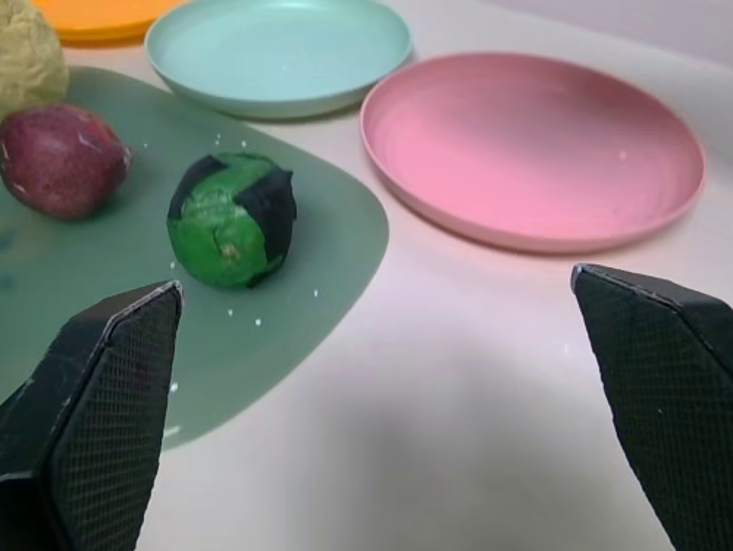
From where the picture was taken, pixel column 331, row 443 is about 21.4 centimetres away.
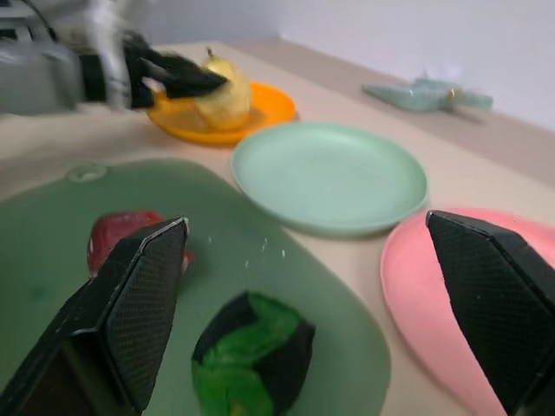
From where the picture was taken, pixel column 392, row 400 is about 18.3 centimetres away.
